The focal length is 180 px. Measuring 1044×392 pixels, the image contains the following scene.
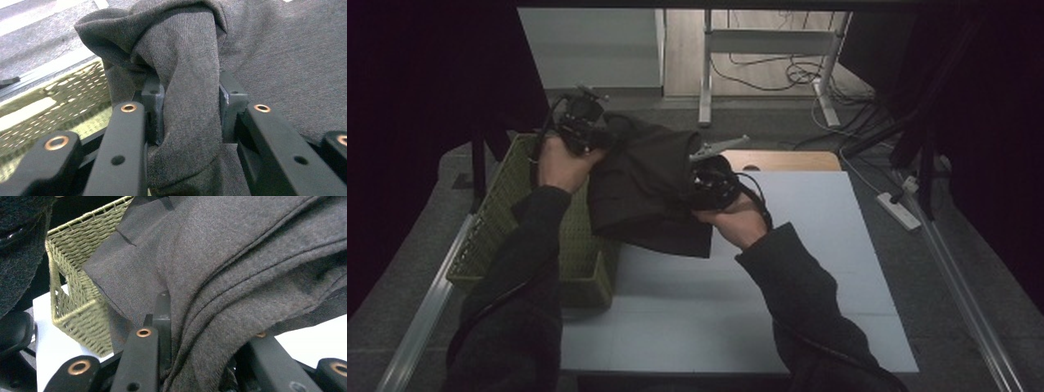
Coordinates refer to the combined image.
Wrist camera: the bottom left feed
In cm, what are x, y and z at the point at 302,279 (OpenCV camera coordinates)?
(4.9, -0.5, 6.6)

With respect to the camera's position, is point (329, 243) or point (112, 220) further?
point (112, 220)

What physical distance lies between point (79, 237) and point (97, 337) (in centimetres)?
26.0

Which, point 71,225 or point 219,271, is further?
point 71,225

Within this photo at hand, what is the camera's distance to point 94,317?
24.0 centimetres

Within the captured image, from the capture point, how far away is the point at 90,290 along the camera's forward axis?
1.311 ft

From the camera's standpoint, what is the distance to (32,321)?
1.154 feet

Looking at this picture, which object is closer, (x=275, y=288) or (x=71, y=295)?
(x=275, y=288)

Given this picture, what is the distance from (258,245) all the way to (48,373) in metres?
0.38

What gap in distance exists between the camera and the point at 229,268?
69 millimetres

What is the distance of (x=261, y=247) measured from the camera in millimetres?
65

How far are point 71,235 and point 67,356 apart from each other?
26.0cm

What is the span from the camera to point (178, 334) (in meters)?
0.08

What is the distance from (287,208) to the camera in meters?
0.06

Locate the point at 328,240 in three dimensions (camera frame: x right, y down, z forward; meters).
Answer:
(0.049, -0.017, 0.056)

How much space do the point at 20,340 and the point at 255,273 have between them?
1.320ft

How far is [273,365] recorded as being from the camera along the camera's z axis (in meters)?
0.06
